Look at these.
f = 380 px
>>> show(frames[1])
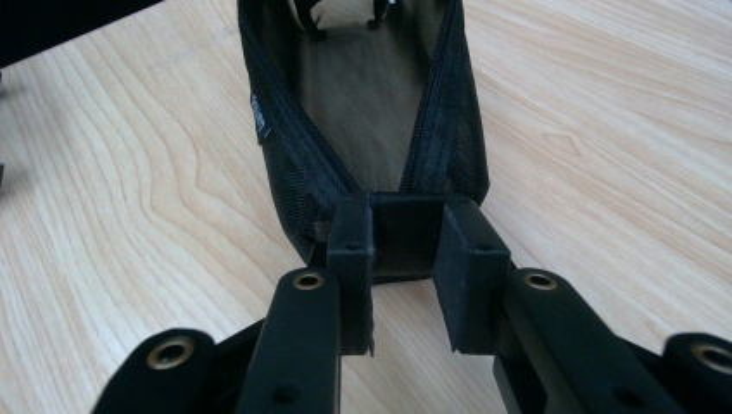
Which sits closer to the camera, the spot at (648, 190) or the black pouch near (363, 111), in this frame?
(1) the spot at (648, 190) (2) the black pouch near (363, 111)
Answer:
1
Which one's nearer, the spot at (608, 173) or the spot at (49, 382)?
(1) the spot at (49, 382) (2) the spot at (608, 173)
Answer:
1
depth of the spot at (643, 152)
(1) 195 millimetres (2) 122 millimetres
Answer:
1
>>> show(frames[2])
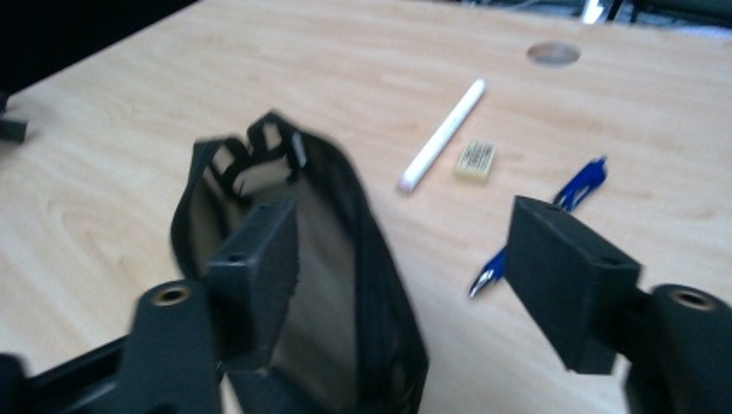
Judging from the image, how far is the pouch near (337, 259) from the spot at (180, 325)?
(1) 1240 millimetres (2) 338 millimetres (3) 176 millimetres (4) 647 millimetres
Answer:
3
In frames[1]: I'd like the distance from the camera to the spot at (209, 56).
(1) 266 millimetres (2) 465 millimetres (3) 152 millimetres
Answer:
1
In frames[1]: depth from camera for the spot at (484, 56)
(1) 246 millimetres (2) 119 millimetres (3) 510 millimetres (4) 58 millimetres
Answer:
1
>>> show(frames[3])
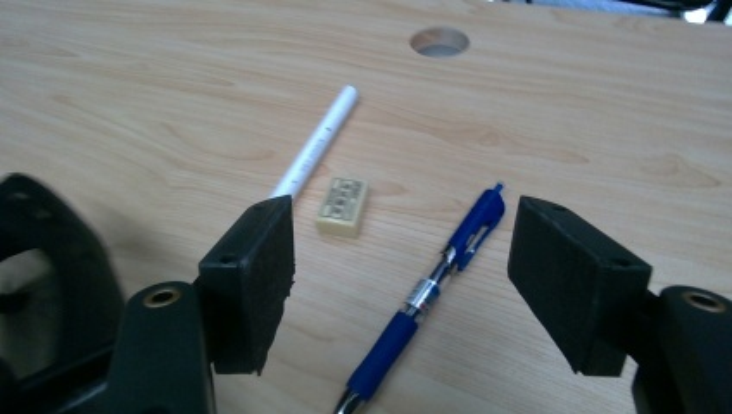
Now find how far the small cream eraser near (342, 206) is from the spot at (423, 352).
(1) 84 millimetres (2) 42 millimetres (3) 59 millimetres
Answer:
1
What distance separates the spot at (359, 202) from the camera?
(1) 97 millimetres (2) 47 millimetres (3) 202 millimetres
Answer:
3
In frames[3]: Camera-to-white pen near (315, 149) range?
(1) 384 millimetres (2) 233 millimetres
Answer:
2
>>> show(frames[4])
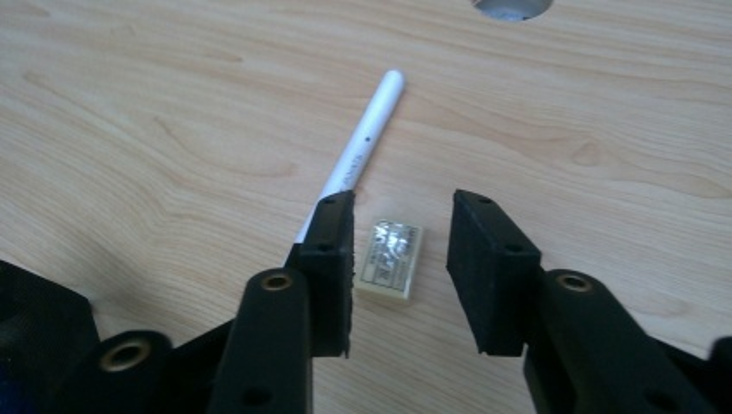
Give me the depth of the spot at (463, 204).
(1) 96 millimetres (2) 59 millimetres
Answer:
1
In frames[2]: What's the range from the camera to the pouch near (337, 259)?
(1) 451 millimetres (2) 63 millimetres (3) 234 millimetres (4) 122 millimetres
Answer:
3
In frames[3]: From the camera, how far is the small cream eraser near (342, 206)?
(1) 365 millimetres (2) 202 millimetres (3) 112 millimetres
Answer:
2
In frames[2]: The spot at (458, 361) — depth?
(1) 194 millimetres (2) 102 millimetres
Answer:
1
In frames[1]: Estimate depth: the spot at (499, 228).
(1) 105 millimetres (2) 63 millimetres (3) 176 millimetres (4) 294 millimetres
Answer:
3
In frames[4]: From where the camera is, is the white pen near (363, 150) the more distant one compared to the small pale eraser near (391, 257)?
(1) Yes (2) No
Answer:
1
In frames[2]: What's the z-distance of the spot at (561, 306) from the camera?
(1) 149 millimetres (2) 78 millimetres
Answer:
2
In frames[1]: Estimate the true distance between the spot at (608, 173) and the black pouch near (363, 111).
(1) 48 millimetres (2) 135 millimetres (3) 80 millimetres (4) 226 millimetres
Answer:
2
